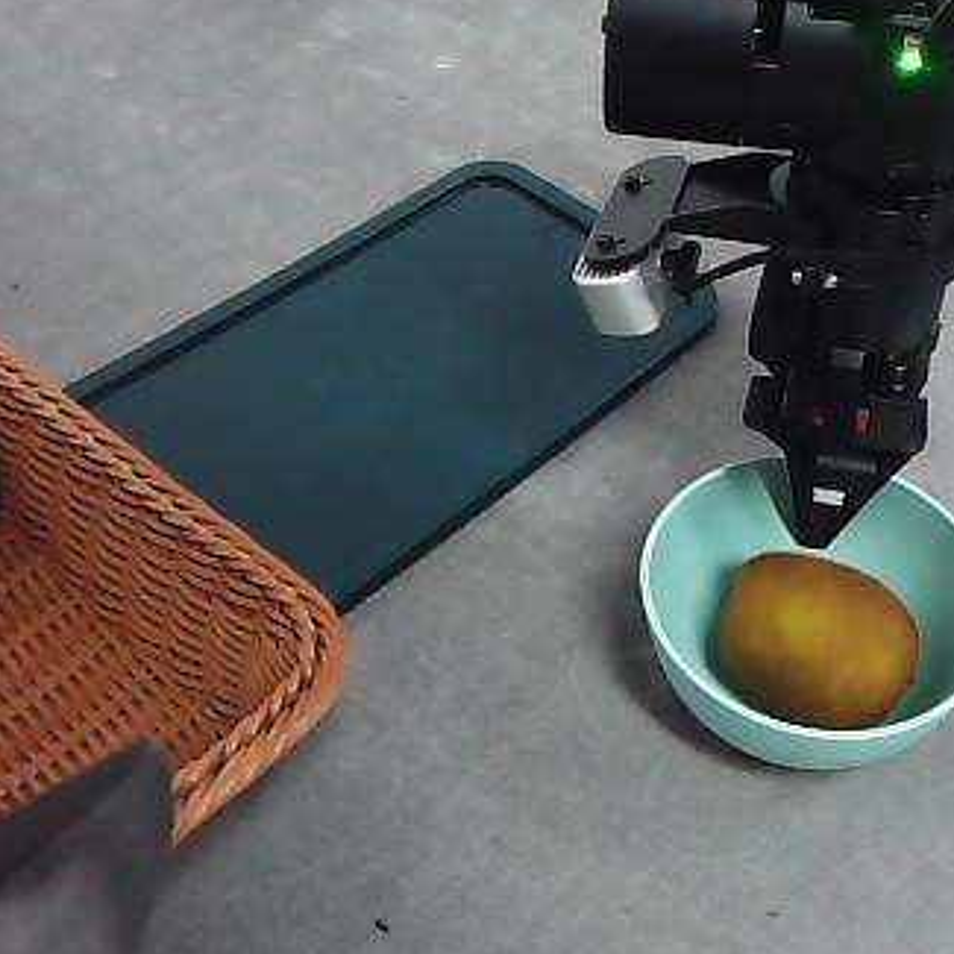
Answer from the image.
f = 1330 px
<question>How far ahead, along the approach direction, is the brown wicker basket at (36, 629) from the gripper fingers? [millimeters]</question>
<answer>308 mm</answer>
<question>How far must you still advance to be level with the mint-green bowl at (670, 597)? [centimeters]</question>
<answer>31.8 cm</answer>
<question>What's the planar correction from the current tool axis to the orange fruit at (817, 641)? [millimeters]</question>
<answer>47 mm right, then 144 mm down</answer>
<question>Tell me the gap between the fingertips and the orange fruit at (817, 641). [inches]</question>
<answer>12.8 in</answer>
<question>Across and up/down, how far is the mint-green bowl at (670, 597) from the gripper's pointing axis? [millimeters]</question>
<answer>1 mm left, then 143 mm down</answer>
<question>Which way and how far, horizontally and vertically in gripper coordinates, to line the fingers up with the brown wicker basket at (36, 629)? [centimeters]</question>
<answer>22.1 cm left, then 15.0 cm down</answer>
